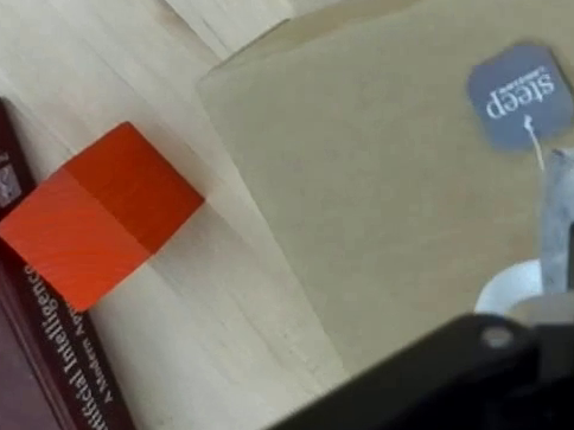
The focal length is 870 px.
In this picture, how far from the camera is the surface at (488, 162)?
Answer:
26.4 centimetres
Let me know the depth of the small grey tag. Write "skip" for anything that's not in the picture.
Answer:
24.8 centimetres
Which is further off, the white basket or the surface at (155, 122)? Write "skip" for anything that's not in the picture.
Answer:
skip
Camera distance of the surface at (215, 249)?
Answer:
42.3 centimetres
